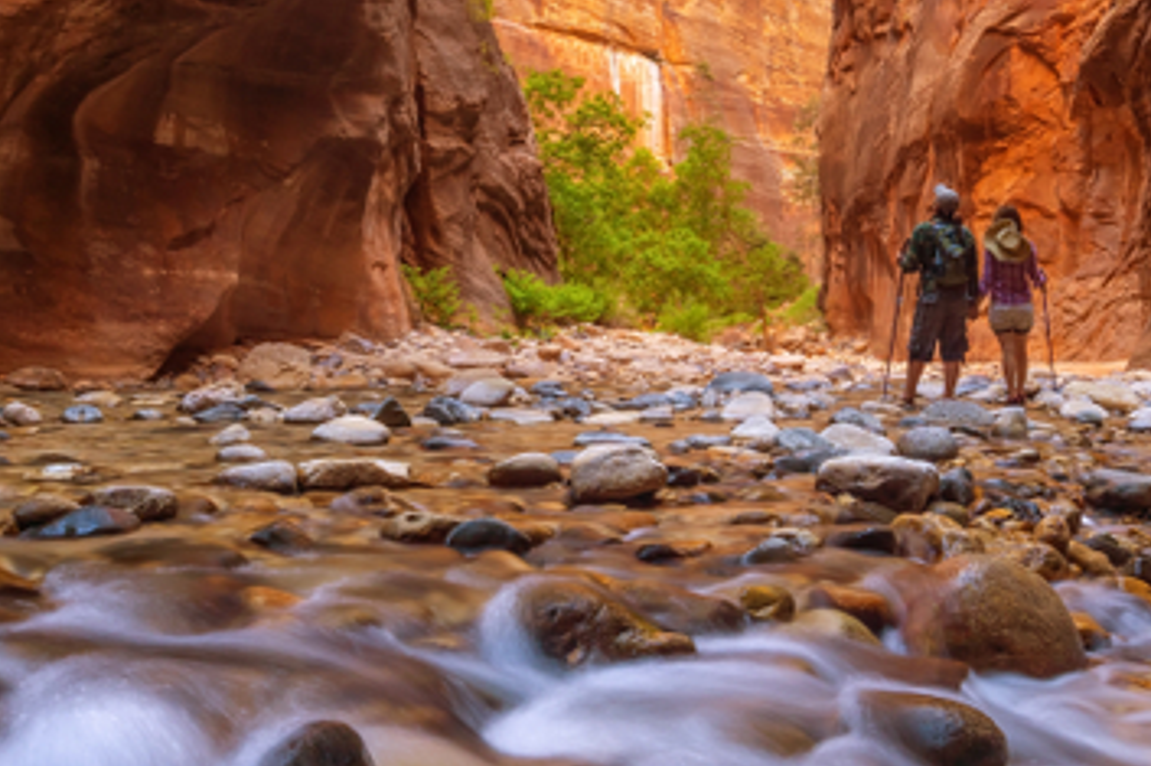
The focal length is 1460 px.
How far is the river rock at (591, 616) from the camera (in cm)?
269.5
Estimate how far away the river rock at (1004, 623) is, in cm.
294.5
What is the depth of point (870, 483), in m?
4.37
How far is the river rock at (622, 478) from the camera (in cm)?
436.3
